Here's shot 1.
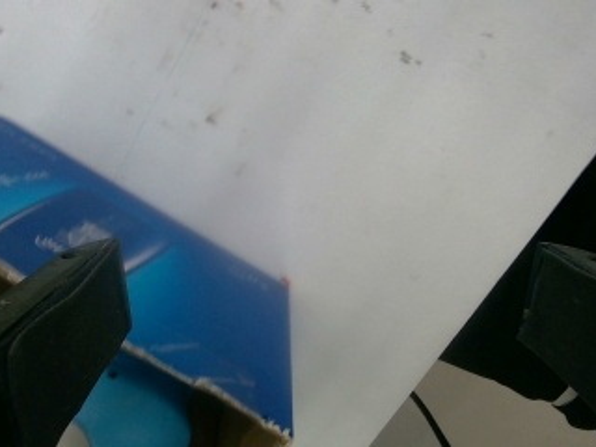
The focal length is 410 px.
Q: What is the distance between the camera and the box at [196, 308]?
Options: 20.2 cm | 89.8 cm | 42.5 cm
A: 20.2 cm
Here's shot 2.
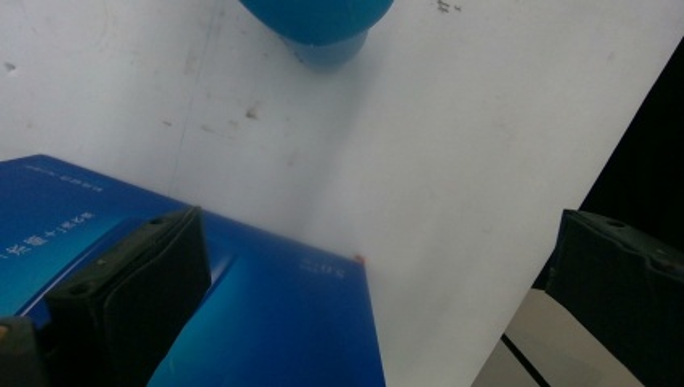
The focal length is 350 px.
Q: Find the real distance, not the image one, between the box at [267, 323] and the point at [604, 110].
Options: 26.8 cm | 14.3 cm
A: 26.8 cm
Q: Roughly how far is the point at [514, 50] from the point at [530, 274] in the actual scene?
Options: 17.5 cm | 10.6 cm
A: 17.5 cm
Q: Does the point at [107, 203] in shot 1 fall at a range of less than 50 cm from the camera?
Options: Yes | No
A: Yes
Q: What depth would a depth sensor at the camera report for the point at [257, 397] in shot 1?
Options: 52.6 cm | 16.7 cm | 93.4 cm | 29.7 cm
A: 16.7 cm
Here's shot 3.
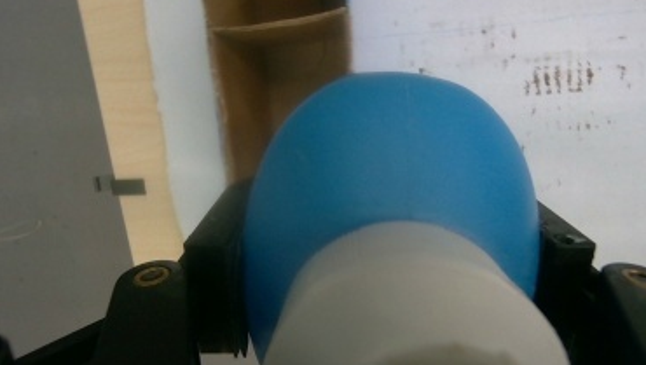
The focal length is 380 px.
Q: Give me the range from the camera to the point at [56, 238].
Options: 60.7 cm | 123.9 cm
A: 123.9 cm
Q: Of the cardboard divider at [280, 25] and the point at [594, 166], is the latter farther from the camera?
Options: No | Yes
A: Yes
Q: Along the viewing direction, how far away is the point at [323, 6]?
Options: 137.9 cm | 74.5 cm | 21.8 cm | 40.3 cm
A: 40.3 cm
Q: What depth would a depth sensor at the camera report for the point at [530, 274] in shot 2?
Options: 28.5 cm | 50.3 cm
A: 28.5 cm
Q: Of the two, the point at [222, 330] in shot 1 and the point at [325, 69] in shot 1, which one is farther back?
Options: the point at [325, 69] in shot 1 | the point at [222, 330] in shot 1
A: the point at [325, 69] in shot 1
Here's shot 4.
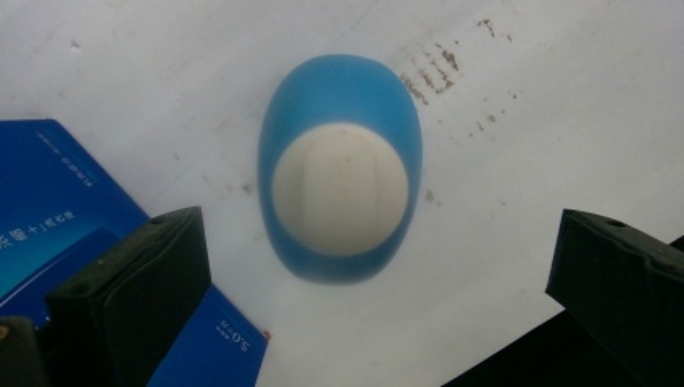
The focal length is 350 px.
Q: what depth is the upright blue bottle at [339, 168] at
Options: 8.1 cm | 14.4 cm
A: 8.1 cm
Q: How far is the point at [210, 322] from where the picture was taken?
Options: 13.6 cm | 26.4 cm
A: 26.4 cm
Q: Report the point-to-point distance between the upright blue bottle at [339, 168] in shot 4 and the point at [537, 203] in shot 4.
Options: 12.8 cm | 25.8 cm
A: 25.8 cm
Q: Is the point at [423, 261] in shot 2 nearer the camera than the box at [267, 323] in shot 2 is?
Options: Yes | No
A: No
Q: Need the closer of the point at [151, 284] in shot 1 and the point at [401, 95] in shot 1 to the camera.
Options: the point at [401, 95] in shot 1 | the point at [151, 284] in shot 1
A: the point at [151, 284] in shot 1
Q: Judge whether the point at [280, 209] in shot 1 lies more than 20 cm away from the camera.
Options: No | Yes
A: Yes
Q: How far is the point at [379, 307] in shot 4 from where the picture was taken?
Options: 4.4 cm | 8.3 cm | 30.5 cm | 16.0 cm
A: 30.5 cm
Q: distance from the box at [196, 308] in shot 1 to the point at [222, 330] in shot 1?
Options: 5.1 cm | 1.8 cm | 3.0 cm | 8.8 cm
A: 1.8 cm
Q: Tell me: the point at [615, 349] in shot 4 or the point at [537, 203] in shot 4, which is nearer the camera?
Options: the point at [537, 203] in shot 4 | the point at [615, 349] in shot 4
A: the point at [615, 349] in shot 4
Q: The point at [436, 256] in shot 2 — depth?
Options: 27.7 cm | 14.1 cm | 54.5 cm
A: 27.7 cm
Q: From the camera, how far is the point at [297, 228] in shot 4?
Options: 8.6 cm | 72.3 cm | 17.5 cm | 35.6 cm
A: 8.6 cm
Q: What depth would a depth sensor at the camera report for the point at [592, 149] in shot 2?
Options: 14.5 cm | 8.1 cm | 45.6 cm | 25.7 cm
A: 25.7 cm
